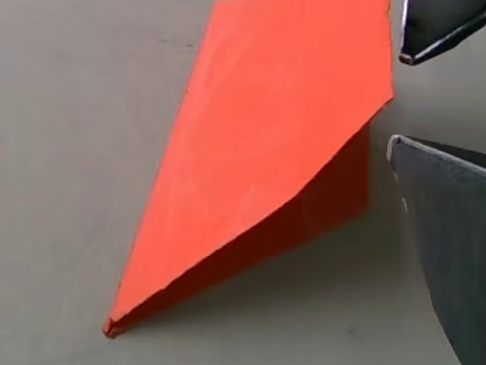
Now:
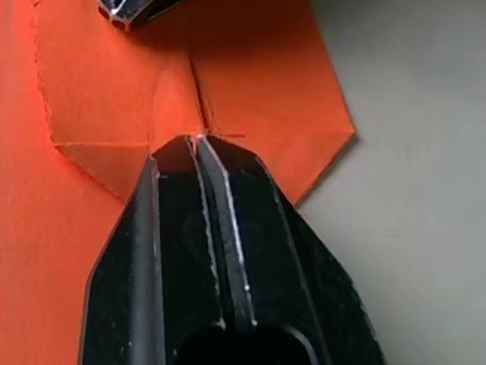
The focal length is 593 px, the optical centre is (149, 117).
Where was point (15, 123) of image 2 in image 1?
[193, 151]
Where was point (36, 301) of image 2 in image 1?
[192, 238]
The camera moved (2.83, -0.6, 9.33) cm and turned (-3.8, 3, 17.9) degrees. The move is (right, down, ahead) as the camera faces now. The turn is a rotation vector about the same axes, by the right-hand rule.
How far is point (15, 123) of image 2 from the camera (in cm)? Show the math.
Same point in image 1: (193, 151)
Lens distortion: small
With the camera's turn undone = (193, 151) rotated by (3.8, -3, -17.9) degrees = (165, 102)
Disparity in x = 165 − 15 = 150 px
Pixels from centre = 165 − 149 = 16 px
Depth = (focal length × move right − pixels from centre × move ahead) ÷ disparity = (593 × 2.83 − 16 × 9.33) ÷ 150 = (1678.19 − 149.28) ÷ 150 = 1528.91 ÷ 150 = 10.2 cm
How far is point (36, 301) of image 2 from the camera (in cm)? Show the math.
Same point in image 1: (192, 238)
Lens distortion: small
With the camera's turn undone = (192, 238) rotated by (3.8, -3, -17.9) degrees = (190, 184)
Disparity in x = 190 − 36 = 154 px
Pixels from centre = 190 − 149 = 41 px
Depth = (focal length × move right − pixels from centre × move ahead) ÷ disparity = (593 × 2.83 − 41 × 9.33) ÷ 154 = (1678.19 − 382.53) ÷ 154 = 1295.66 ÷ 154 = 8.4 cm
